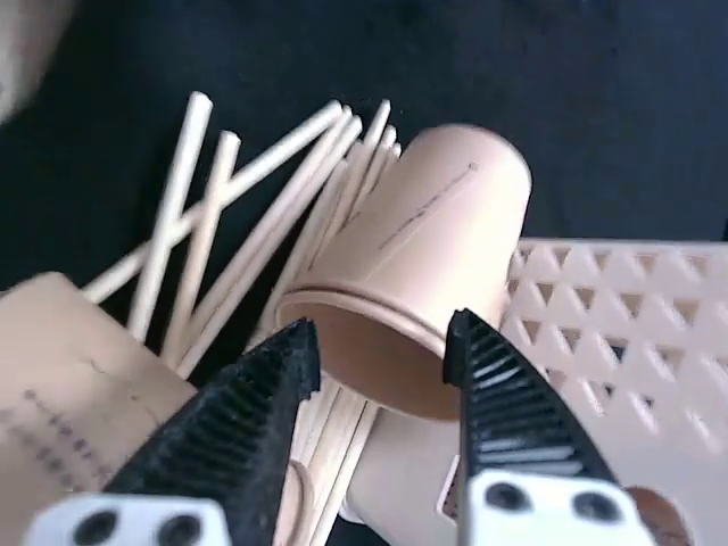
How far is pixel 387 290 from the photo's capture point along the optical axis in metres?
0.151

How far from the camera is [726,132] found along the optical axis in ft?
1.523

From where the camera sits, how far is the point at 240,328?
0.194m

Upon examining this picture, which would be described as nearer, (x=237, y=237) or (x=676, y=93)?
(x=237, y=237)

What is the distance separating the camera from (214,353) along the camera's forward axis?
189mm

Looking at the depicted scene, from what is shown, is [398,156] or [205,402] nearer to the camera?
[205,402]

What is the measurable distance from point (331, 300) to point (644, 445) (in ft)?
0.322

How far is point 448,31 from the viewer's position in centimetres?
24.2

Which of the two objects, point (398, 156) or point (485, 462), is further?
point (398, 156)

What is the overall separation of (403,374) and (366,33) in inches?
5.48

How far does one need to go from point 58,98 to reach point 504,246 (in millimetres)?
152

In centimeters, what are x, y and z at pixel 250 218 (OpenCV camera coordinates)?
(-4.0, -1.7, 19.3)

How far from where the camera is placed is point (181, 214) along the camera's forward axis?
0.177 metres

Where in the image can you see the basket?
(614, 308)

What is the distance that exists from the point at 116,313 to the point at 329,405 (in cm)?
9.4

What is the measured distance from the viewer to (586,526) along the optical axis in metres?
0.072

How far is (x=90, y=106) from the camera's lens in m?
0.158

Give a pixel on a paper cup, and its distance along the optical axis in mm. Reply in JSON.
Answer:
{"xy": [432, 228], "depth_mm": 169}

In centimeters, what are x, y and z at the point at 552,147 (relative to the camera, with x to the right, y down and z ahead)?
(11.3, -6.9, 30.1)
